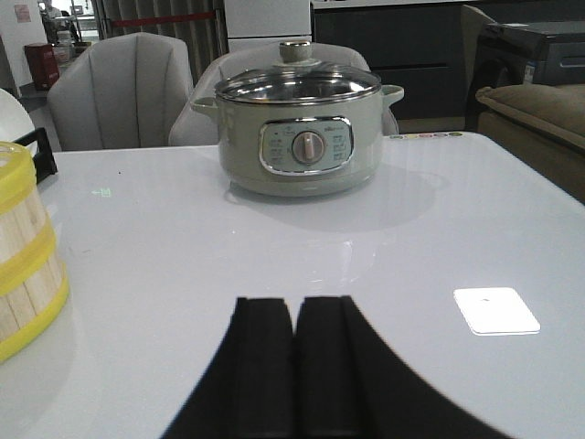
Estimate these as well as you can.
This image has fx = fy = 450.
From the camera's viewpoint, the closer of the spot at pixel (186, 170) and the spot at pixel (519, 193) is the spot at pixel (519, 193).
Out of the spot at pixel (439, 406) and the spot at pixel (367, 111), closest to the camera is the spot at pixel (439, 406).
Of the spot at pixel (156, 284) and the spot at pixel (269, 167), the camera is closer to the spot at pixel (156, 284).
The camera sees the spot at pixel (577, 321) at a depth of 381 mm.
The vector from the spot at pixel (156, 284) to the spot at pixel (577, 321) has a length of 384 mm.
